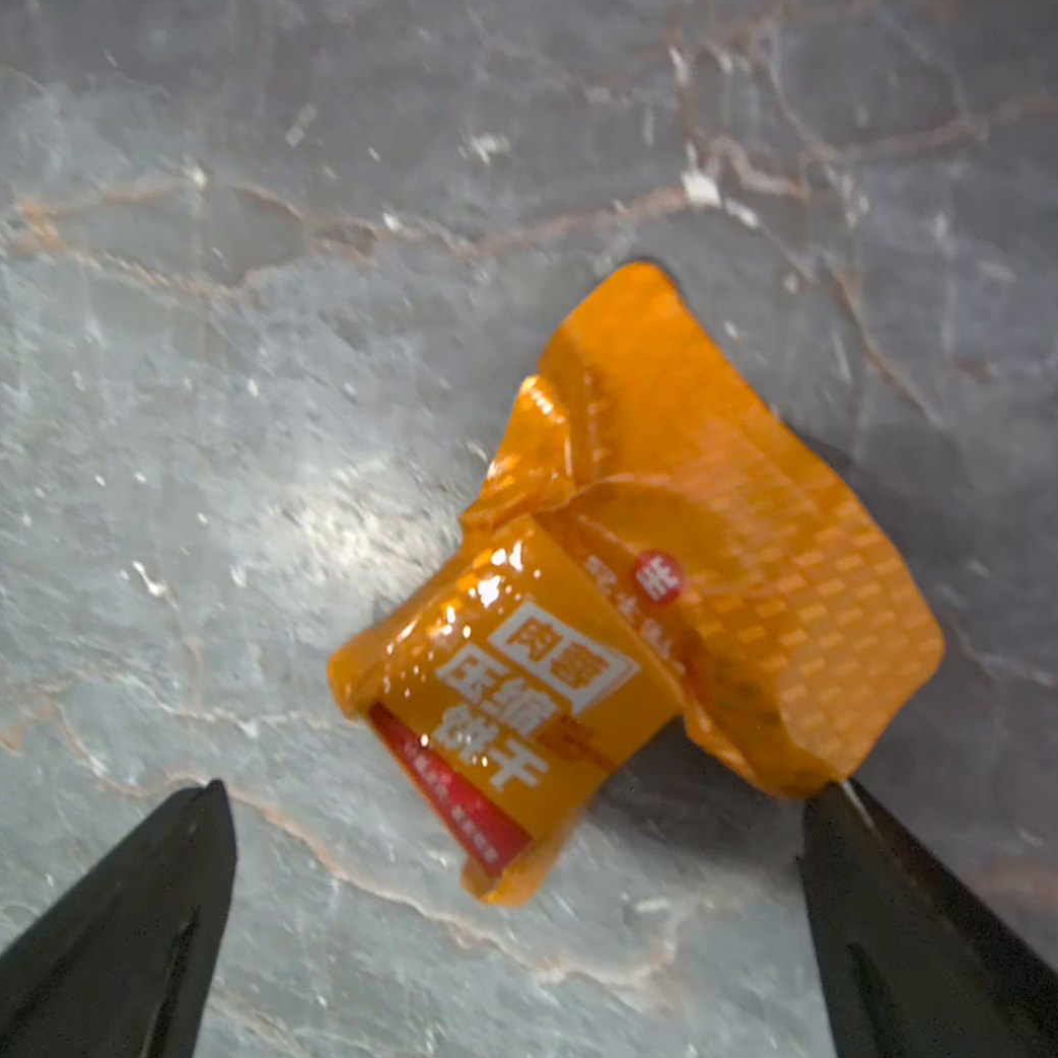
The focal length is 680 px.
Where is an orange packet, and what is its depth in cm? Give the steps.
Pixel: (673, 573)
Opposite edges: (421, 788), (812, 454)
Apparent size = √((812 - 421)² + (788 - 454)²) = 514 px
Physical size ≈ 7.0 cm
Distance = focal length · physical size / apparent size = 680 · 7.0 / 514 = 9.3 cm
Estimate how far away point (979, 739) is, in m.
0.10
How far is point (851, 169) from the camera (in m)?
0.09
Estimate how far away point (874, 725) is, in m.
0.09
